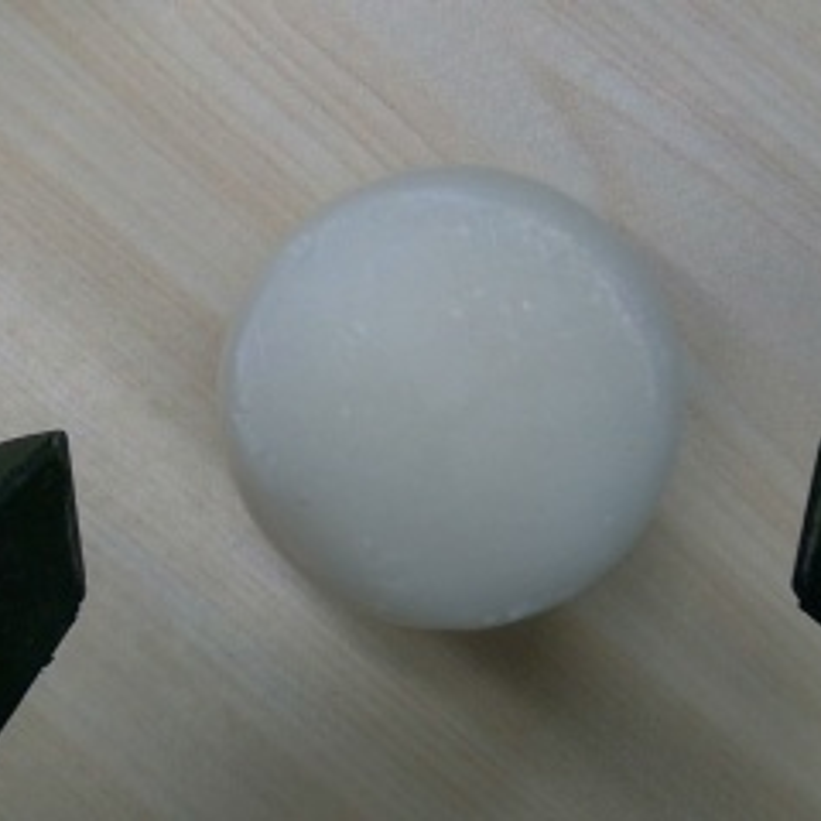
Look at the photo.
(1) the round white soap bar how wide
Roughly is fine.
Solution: 6 cm
